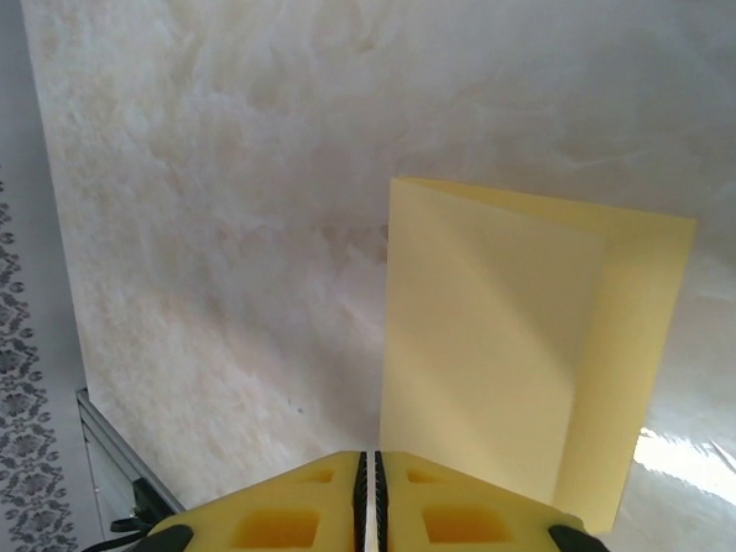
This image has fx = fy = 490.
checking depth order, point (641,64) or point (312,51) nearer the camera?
point (641,64)
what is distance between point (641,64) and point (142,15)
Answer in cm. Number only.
29.7
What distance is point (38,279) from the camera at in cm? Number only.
58.6
